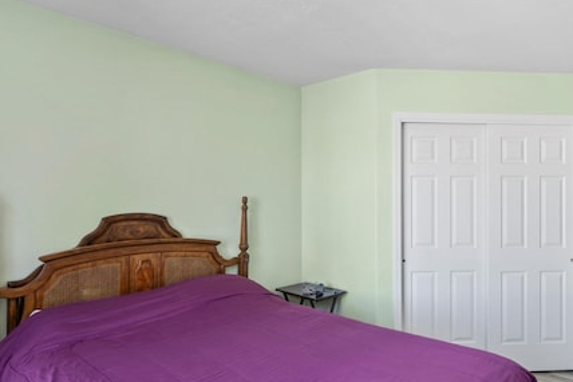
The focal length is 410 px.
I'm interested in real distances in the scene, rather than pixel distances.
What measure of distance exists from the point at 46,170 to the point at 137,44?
95 centimetres

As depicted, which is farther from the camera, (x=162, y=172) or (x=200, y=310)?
(x=162, y=172)

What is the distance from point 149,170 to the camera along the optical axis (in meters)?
2.76

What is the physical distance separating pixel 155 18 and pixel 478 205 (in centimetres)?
260

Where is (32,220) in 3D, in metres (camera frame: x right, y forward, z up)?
(-1.30, 2.30, -0.16)

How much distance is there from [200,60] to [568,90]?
2.81 metres

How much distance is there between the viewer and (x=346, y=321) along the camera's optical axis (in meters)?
2.18

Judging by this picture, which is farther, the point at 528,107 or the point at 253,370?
the point at 528,107

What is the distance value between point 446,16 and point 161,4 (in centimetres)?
151

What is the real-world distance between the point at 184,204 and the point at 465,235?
7.03 ft

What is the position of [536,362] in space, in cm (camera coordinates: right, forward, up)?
(199, 308, -137)

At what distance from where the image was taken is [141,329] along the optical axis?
2086 millimetres

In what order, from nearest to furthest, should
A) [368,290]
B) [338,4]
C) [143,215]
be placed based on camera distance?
[338,4] → [143,215] → [368,290]

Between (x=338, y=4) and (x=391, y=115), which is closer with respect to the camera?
(x=338, y=4)

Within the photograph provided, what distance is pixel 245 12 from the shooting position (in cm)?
229

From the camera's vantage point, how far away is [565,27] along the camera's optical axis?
2236mm

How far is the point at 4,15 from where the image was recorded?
227 centimetres

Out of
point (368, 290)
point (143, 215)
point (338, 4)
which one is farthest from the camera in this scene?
point (368, 290)

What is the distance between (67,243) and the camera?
2.40m

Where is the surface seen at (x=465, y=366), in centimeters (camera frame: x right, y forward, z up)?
(71, 155, -69)

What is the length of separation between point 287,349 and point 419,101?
7.18 feet

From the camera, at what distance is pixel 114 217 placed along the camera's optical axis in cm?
255

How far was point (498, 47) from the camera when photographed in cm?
260
